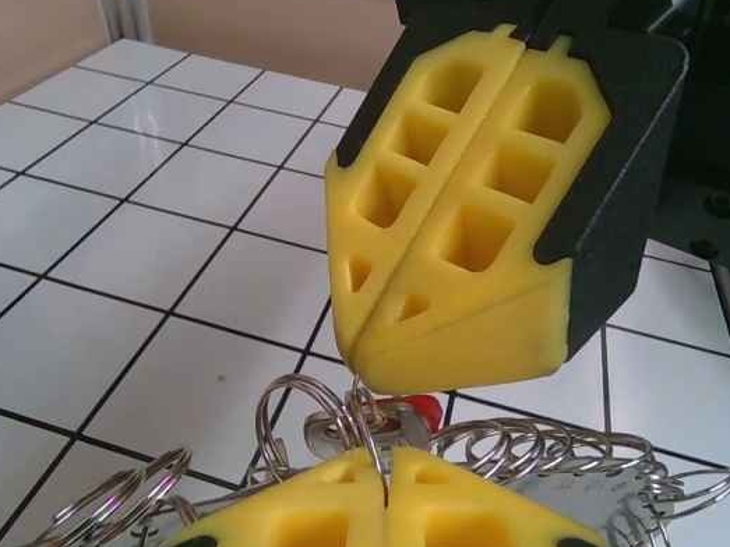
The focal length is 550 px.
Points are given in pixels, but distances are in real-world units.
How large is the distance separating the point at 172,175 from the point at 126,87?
185 millimetres

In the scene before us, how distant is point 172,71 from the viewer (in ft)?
2.151

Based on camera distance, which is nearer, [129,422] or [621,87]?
[621,87]

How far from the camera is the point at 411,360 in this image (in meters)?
0.094

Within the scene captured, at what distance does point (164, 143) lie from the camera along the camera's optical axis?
1.772 feet

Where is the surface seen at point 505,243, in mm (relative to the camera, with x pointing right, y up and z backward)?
(22, 5, -86)

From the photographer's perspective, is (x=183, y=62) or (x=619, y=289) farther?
(x=183, y=62)

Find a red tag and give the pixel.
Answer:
[433,409]

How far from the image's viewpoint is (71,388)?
335 millimetres

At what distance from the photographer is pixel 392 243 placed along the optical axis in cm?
9.4

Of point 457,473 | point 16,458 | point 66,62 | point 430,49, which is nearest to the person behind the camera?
point 457,473

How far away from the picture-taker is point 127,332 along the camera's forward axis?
1.211 ft

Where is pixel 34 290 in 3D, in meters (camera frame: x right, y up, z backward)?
(-0.231, -0.012, -0.388)

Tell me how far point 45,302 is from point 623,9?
15.66 inches

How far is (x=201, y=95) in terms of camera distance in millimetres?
619

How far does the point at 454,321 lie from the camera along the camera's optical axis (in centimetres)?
8.7

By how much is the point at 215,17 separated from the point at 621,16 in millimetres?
733

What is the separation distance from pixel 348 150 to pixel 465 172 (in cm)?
2.4
